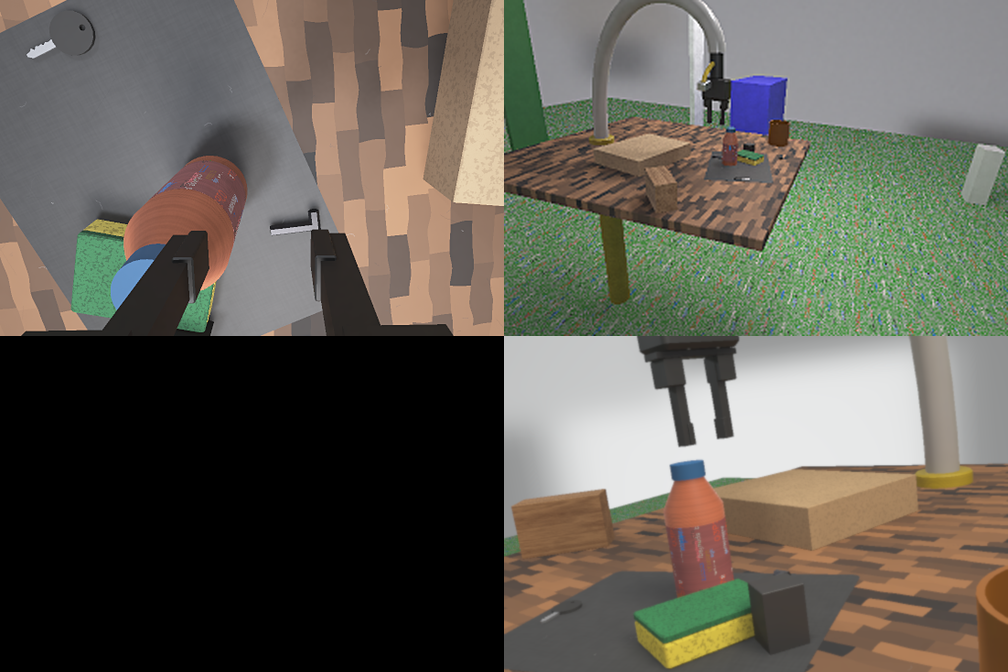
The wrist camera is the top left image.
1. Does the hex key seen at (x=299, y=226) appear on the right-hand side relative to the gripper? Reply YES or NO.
YES
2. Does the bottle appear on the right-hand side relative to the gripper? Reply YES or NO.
NO
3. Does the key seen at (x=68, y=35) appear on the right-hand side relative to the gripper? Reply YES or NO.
NO
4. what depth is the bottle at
168 mm
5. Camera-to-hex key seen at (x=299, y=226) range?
267 mm
